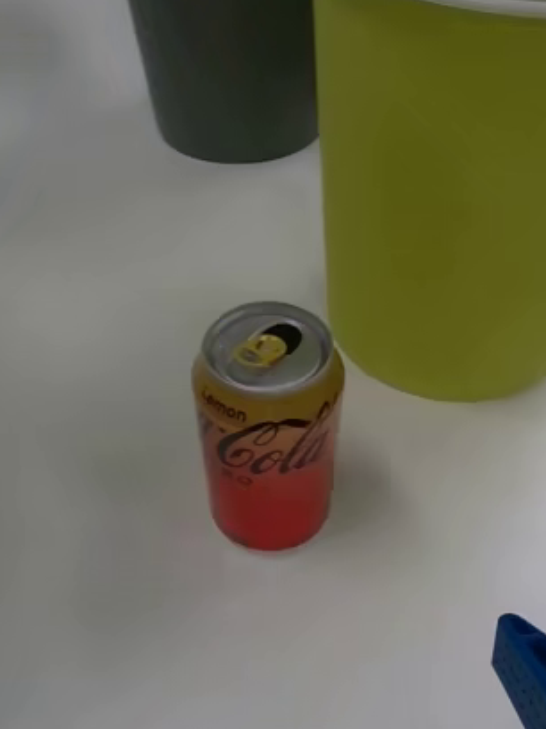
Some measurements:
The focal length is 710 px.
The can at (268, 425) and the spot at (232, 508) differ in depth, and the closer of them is the can at (268, 425).
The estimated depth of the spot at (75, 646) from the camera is three hundred twenty-three millimetres.
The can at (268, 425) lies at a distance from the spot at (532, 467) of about one hundred ninety-four millimetres.
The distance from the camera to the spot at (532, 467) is four hundred one millimetres.
